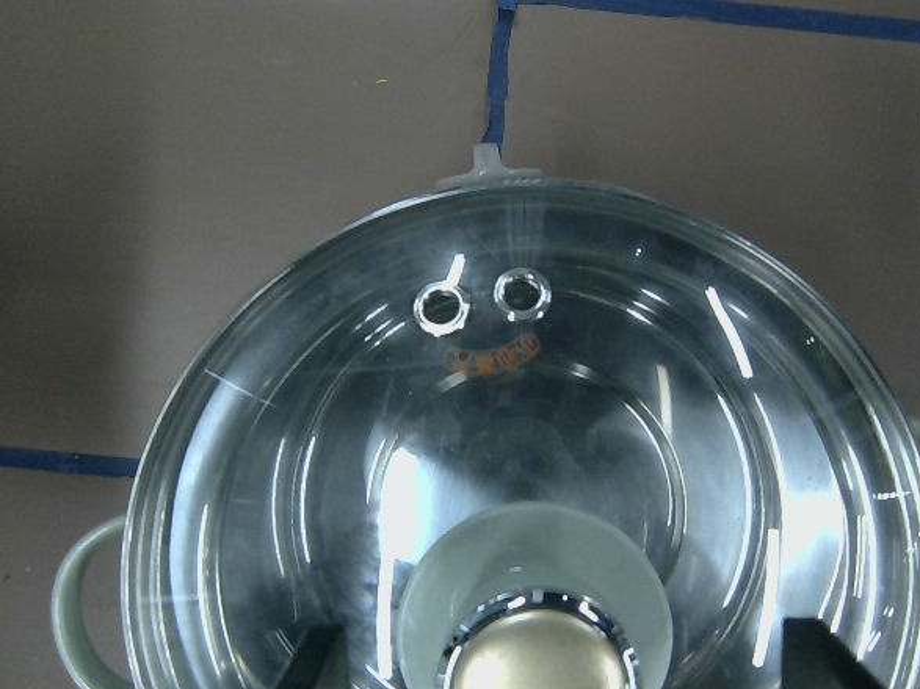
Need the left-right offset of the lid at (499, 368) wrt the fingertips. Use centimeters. 1.5 to the left
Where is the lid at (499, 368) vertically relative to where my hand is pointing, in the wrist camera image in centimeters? 5.1 up
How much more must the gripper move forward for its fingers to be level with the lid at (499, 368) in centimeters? 10.9
